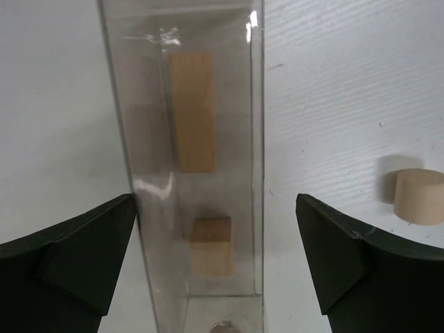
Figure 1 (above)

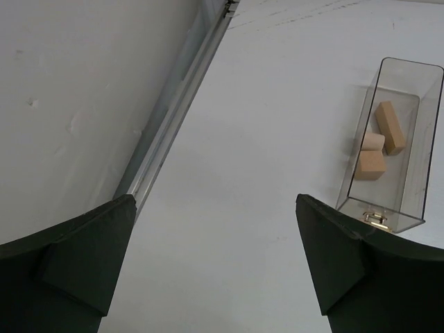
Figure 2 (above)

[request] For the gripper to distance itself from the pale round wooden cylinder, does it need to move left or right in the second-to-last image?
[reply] left
